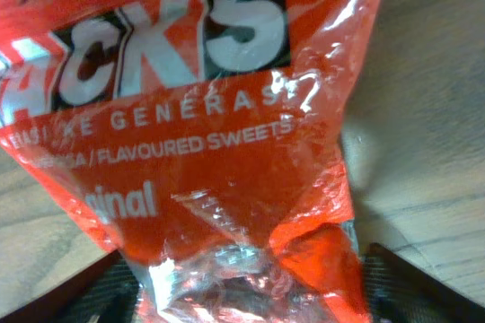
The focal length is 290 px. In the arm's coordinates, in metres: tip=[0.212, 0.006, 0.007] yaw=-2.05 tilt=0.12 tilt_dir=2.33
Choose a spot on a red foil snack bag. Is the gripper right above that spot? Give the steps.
Red foil snack bag: pixel (161, 102)
Where the gripper would land: (250, 266)
Offset right in the image ≈ -0.021 m
Offset up in the image ≈ 0.054 m
Image right, in the arm's axes = (cos(yaw), sin(yaw)) = (cos(-2.05), sin(-2.05)) = (-0.461, -0.887)
Image up, in the arm's axes = (-sin(yaw), cos(yaw)) = (0.887, -0.461)
Move = offset right * image right + offset up * image up = -0.021 * (-0.461, -0.887) + 0.054 * (0.887, -0.461) = (0.058, -0.006) m
Goal = tip + move = (0.212, 0.006) + (0.058, -0.006) = (0.270, 0.000) m
Length of the move = sqrt(0.058^2 + (-0.006)^2) = 0.058 m
Lined up (within 0.02 m)? 0.058 >= 0.02, so no
